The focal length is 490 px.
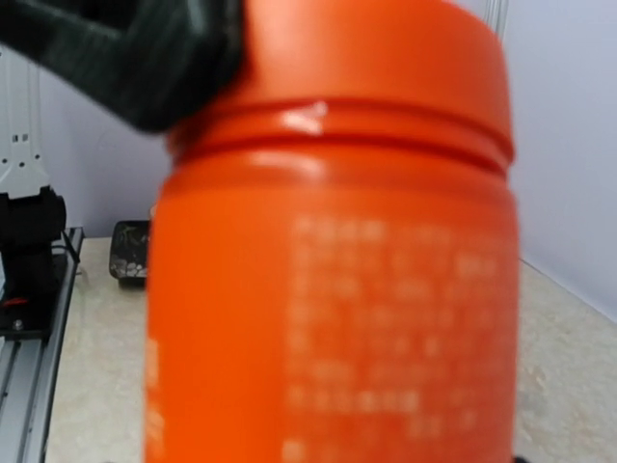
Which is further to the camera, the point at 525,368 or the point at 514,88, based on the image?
the point at 514,88

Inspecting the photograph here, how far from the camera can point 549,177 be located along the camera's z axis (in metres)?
0.78

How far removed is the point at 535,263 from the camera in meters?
0.82

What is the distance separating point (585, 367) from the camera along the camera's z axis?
0.52m

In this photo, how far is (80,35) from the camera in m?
0.06

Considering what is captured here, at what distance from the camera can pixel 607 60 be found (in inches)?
25.51

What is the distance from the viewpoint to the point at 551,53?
754 millimetres

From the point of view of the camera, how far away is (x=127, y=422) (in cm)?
40.1

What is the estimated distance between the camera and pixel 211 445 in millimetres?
48

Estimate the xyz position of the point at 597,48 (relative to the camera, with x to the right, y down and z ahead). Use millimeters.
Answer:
(451, -281, 663)

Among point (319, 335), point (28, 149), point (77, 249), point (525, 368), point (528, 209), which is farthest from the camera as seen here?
point (528, 209)

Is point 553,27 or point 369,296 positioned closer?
point 369,296

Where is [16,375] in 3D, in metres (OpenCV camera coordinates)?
(-0.281, 0.141, 0.431)

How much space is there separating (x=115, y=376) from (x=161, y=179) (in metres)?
0.41

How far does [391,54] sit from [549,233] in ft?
2.78

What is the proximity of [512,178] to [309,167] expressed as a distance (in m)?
0.92

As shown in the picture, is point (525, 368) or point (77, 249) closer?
point (525, 368)

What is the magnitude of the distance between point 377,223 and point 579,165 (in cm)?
80.6

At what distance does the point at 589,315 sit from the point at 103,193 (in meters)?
0.77

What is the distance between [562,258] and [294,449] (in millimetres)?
836

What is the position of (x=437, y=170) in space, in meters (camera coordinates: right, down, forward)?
(0.014, -0.006, 0.049)

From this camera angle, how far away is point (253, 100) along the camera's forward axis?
50 mm

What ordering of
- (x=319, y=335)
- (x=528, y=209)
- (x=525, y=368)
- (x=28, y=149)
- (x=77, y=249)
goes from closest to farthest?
(x=319, y=335), (x=28, y=149), (x=525, y=368), (x=77, y=249), (x=528, y=209)
